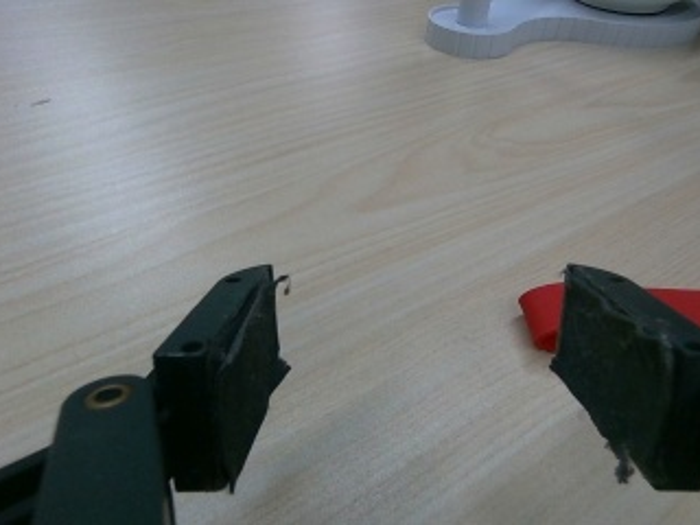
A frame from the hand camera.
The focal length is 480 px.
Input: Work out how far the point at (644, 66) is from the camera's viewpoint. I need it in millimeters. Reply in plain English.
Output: From the lens, the point at (644, 66) is about 299 mm away.
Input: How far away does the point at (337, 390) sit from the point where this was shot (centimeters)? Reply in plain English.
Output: From the viewpoint of this photo, the point at (337, 390) is 13.0 cm away.
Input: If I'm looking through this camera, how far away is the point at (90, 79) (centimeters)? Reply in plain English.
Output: Seen from the camera, the point at (90, 79) lies at a depth of 25.9 cm.
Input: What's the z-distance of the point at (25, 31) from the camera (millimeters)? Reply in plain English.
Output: The depth of the point at (25, 31) is 303 mm.
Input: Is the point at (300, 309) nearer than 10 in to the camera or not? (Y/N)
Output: Y
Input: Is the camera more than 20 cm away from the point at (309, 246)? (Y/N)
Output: N
